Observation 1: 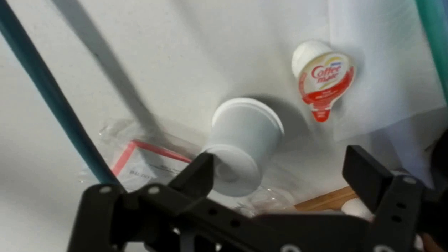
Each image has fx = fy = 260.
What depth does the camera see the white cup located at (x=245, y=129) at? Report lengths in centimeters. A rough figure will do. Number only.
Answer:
16
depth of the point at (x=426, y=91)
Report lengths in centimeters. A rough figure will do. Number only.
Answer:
21
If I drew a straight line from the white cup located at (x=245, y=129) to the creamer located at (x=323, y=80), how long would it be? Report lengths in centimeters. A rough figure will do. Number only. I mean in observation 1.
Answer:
5
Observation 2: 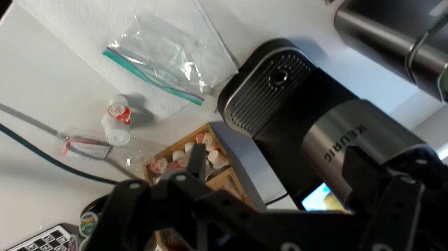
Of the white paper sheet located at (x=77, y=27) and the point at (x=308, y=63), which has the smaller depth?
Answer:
white paper sheet located at (x=77, y=27)
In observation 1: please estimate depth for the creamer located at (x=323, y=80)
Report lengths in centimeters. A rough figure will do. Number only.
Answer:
15
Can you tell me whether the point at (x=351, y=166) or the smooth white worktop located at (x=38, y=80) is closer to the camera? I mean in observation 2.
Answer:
point at (x=351, y=166)
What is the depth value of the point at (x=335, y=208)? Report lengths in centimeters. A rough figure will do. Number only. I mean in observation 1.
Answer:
27
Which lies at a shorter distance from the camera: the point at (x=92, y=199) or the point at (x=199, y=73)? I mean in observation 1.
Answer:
point at (x=92, y=199)
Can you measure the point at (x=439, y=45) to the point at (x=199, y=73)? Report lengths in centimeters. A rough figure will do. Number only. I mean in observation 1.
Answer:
15
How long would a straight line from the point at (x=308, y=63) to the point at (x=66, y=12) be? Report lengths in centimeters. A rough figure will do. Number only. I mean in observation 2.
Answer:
39
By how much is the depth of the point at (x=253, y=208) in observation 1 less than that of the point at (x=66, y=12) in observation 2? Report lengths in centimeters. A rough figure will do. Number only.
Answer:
8
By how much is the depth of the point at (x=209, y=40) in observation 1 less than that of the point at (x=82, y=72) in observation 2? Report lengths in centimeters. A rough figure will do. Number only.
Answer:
23
